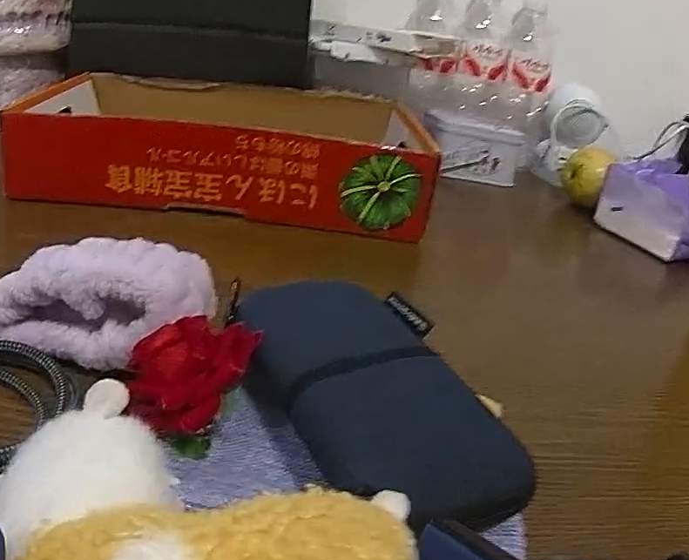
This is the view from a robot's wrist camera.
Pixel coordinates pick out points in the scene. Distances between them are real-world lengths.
Going straight from the spot at 154,471 to the spot at 615,442 covers 23.3 cm.
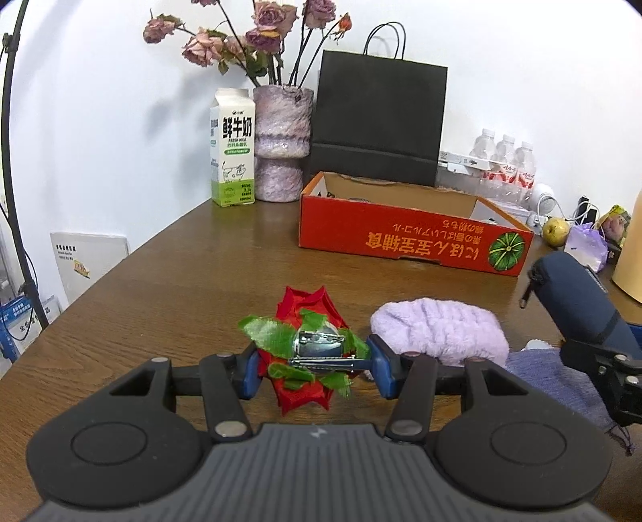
Going straight from the spot at 298,416 to the spot at 288,114 covers 51.5 cm.
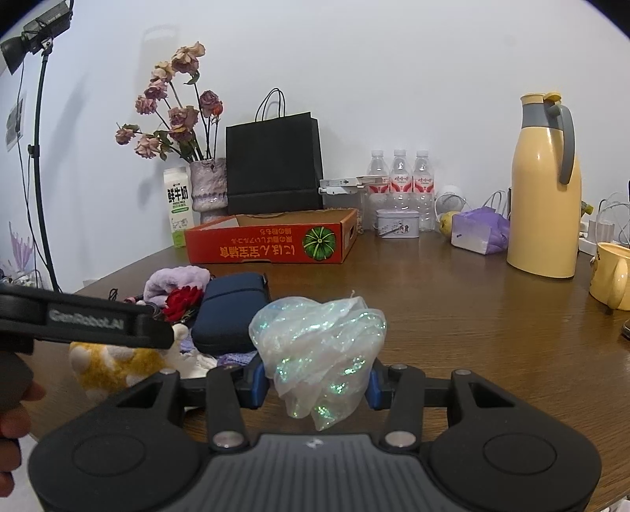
Going straight from the spot at 453,413 to the spot at 88,240 covers 149.0 cm.
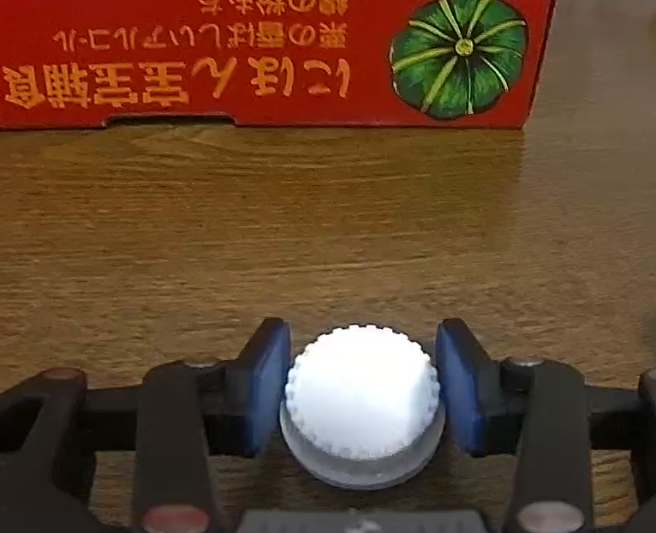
Going straight from the spot at 98,111 to the spot at 133,253 covers 8.5 cm.
